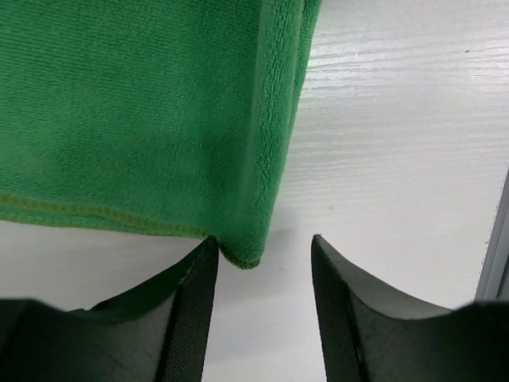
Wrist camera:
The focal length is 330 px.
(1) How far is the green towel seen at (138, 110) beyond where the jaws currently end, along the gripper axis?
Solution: 0.032 meters from the fingertips.
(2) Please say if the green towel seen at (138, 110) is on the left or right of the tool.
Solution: Left.
